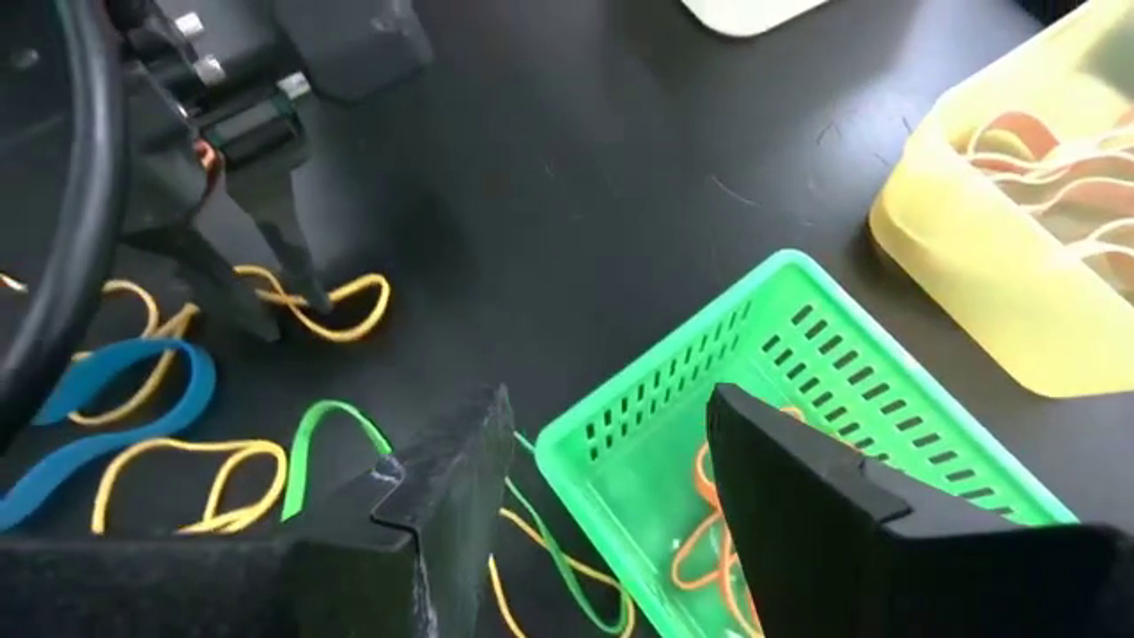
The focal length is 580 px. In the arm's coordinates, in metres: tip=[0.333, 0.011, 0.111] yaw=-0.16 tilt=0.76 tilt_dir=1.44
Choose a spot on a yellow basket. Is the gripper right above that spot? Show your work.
Yellow basket: pixel (1033, 303)
Spot straight below the gripper: (603, 483)
Gap right in the image ≈ 0.155 m
Gap up in the image ≈ 0.057 m
Image right, in the arm's axes = (cos(yaw), sin(yaw)) = (cos(-0.16), sin(-0.16)) = (0.987, -0.159)
Image up, in the arm's axes = (-sin(yaw), cos(yaw)) = (0.159, 0.987)
Move = gap right * image right + gap up * image up = 0.155 * (0.987, -0.159) + 0.057 * (0.159, 0.987) = (0.162, 0.032) m
New position = tip + move = (0.333, 0.011) + (0.162, 0.032) = (0.495, 0.043) m
Length of the move = sqrt(0.162^2 + 0.032^2) = 0.165 m
Lined up (within 0.02 m)? 0.165 >= 0.02, so no
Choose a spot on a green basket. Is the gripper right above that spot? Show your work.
Green basket: pixel (785, 339)
Spot straight below the gripper: (603, 483)
Gap right in the image ≈ 0.068 m
Gap up in the image ≈ 0.049 m
Image right, in the arm's axes = (cos(yaw), sin(yaw)) = (cos(-0.16), sin(-0.16)) = (0.987, -0.159)
Image up, in the arm's axes = (-sin(yaw), cos(yaw)) = (0.159, 0.987)
Move = gap right * image right + gap up * image up = 0.068 * (0.987, -0.159) + 0.049 * (0.159, 0.987) = (0.075, 0.038) m
New position = tip + move = (0.333, 0.011) + (0.075, 0.038) = (0.408, 0.049) m
Length of the move = sqrt(0.075^2 + 0.038^2) = 0.084 m
Lined up (within 0.02 m)? 0.084 >= 0.02, so no
